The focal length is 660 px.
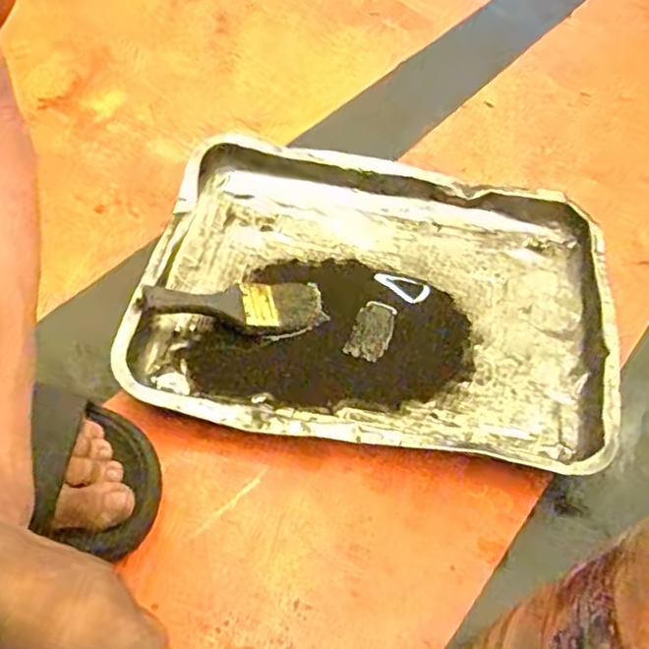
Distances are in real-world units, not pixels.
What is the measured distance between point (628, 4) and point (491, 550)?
844mm

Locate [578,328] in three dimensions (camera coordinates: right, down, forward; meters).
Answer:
(0.219, 0.004, 0.565)

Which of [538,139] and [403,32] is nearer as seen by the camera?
[538,139]

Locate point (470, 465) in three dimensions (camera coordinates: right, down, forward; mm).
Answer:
(113, 109, 505)

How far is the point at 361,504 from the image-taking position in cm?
47.9

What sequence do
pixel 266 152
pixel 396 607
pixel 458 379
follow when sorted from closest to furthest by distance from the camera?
pixel 396 607 → pixel 458 379 → pixel 266 152

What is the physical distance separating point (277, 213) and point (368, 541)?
31.6 cm

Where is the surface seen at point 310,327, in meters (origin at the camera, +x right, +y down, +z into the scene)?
(-0.012, 0.003, 0.561)

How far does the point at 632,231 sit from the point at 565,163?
0.108 m

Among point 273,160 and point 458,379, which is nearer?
point 458,379

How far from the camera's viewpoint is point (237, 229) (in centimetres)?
61.5

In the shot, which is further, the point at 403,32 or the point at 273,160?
the point at 403,32

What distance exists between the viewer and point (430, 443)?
0.468 meters

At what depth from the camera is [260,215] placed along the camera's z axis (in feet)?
2.055

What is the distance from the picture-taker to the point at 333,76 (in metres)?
0.799

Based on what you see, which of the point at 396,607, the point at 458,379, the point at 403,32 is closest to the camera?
the point at 396,607

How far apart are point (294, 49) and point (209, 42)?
0.347ft

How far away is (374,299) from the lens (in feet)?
1.949

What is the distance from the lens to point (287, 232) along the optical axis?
0.622m

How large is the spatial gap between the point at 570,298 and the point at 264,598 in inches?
14.26

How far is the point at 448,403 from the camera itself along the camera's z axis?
534 mm

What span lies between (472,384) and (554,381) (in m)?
0.066

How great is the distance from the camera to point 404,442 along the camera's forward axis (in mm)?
469
